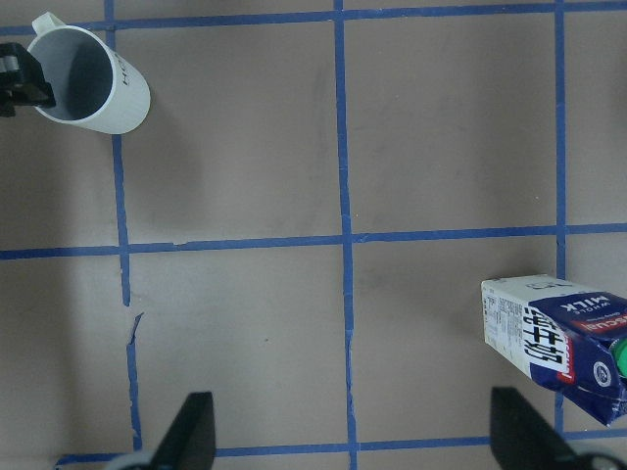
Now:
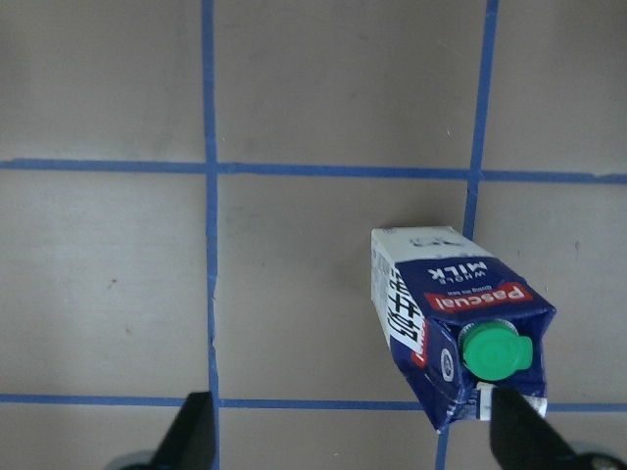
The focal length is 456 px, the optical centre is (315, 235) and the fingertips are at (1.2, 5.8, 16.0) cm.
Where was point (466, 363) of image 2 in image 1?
[620, 370]
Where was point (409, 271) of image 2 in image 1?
[546, 307]
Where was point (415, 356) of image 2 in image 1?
[562, 376]
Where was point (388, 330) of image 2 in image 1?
[526, 359]
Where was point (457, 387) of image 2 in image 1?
[617, 388]
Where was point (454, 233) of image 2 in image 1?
[555, 278]
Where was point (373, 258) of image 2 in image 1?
[489, 305]
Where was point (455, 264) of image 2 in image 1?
[580, 299]
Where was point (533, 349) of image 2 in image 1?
out of view
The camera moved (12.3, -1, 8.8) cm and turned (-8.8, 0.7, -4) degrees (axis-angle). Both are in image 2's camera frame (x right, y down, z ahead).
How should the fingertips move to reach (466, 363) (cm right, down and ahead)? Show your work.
Same point in image 1: (620, 370)
Lens distortion: small
Corrected for the turn = (620, 370) rotated by (8.8, -0.7, 4) degrees = (594, 315)
Parallax in x = 594 - 466 = 128 px
Pixels from centre = 594 - 315 = 279 px
Depth = (focal length * move right - pixels from centre * move ahead) / parallax = (456 * 12.3 - 279 * 8.8) / 128 = (5608.8 - 2455.2) / 128 = 3153.6 / 128 = 24.6 cm
Right of the camera = (x - centre x) * depth / focal length = (466 - 315) * 24.6 / 456 = 8.1 cm
Down from the camera = (y - centre y) * depth / focal length = (363 - 235) * 24.6 / 456 = 6.9 cm
Offset = (right, down, depth) - fingertips = (8.1, 6.9, 24.6) - (1.2, 5.8, 16.0) = (6.9, 1.1, 8.6) cm
Would the fingertips close on that exact spot? no
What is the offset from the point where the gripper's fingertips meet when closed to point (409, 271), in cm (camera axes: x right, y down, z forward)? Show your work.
Same point in image 1: (546, 307)
Lens distortion: small
Corrected for the turn = (546, 307) rotated by (8.8, -0.7, 4) degrees = (533, 252)
Parallax in x = 533 - 409 = 124 px
Pixels from centre = 533 - 315 = 218 px
Depth = (focal length * move right - pixels from centre * move ahead) / parallax = (456 * 12.3 - 218 * 8.8) / 124 = (5608.8 - 1918.4) / 124 = 3690.4 / 124 = 29.8 cm
Right of the camera = (x - centre x) * depth / focal length = (409 - 315) * 29.8 / 456 = 6.1 cm
Down from the camera = (y - centre y) * depth / focal length = (271 - 235) * 29.8 / 456 = 2.4 cm
Offset = (right, down, depth) - fingertips = (6.1, 2.4, 29.8) - (1.2, 5.8, 16.0) = (4.9, -3.4, 13.8) cm
Would the fingertips close on that exact spot? no
